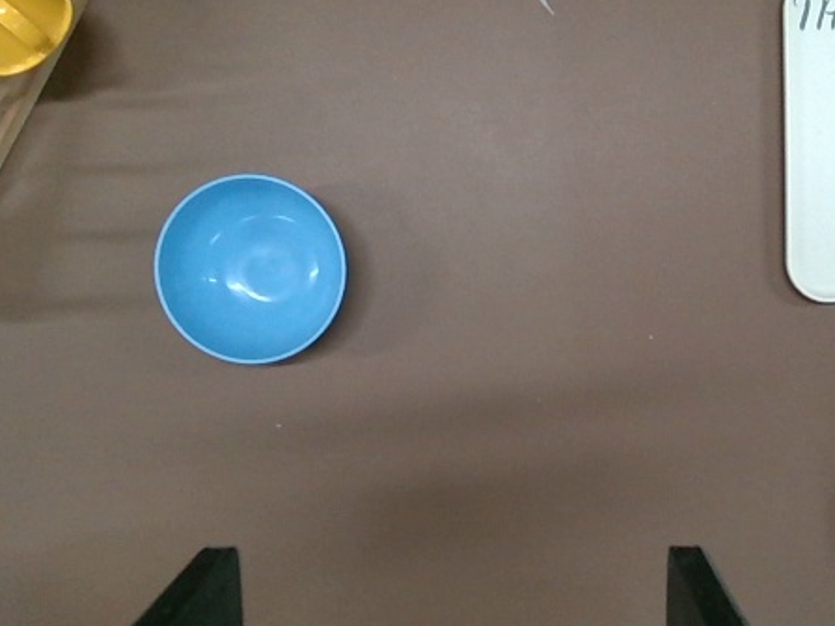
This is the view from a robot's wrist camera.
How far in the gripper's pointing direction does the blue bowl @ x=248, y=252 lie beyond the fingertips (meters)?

Something like 0.39 meters.

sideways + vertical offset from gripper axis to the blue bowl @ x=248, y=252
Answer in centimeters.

You'd move 18 centimeters left and 6 centimeters up.

